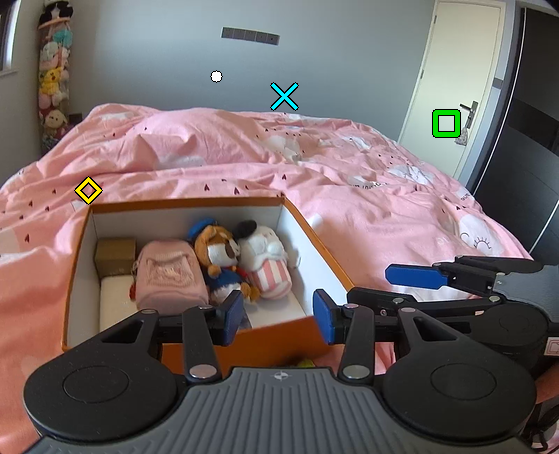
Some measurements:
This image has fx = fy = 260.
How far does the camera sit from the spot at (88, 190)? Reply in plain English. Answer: The camera is separated from the spot at (88, 190) by 450 mm.
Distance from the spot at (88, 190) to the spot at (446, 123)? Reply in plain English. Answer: The actual distance between the spot at (446, 123) and the spot at (88, 190) is close to 2588 mm.
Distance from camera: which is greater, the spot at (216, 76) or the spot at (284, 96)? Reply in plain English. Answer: Of the spot at (216, 76) and the spot at (284, 96), the one with the larger depth is the spot at (284, 96).
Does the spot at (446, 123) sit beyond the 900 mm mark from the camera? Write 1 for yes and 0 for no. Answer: 1
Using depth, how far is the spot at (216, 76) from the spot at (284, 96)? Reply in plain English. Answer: Going straight from the spot at (216, 76) to the spot at (284, 96) covers 591 mm.
